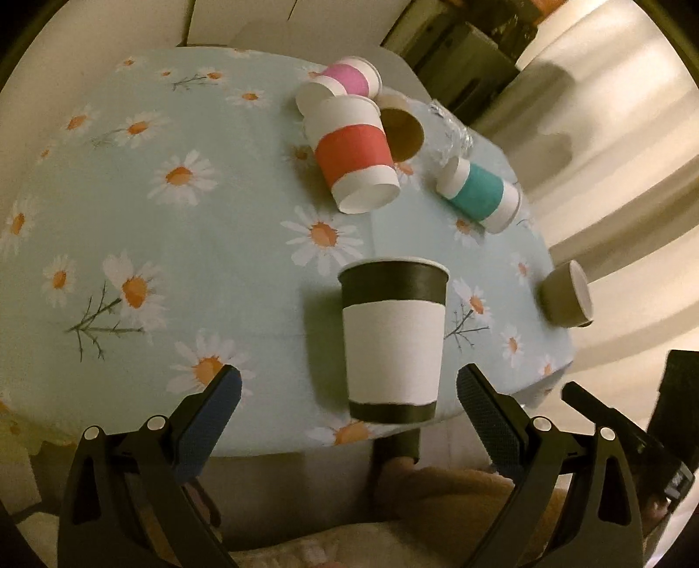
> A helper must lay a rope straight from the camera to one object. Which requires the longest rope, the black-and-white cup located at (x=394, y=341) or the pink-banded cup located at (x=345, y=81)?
The pink-banded cup.
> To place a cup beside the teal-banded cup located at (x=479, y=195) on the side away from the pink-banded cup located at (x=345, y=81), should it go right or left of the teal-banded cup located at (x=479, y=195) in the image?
Right.
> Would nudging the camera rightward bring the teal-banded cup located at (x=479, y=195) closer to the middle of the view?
Yes.
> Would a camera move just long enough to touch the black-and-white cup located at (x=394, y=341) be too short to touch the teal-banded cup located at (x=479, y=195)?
Yes.
